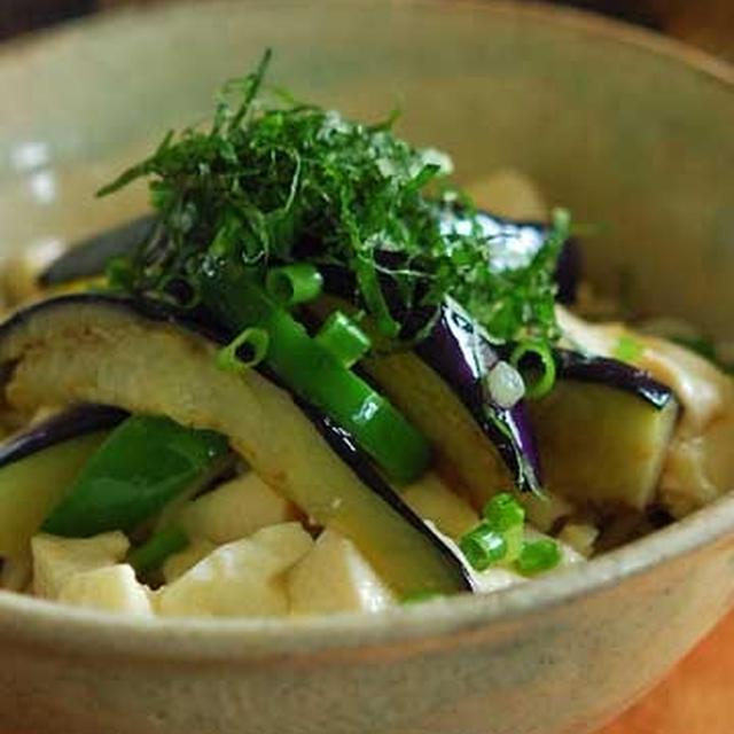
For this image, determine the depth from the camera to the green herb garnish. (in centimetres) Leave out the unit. 30.5
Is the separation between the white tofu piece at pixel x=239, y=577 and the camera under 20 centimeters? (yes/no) No.
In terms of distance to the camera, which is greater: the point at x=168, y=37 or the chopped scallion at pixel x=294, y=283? point at x=168, y=37
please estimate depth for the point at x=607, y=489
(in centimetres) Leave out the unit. 30.7
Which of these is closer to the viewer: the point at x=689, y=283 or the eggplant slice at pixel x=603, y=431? eggplant slice at pixel x=603, y=431
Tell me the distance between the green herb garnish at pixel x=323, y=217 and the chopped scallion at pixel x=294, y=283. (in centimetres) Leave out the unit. 1.2
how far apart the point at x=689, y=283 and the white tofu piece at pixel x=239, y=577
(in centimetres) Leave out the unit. 10.8
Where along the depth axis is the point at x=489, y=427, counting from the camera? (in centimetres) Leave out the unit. 29.3
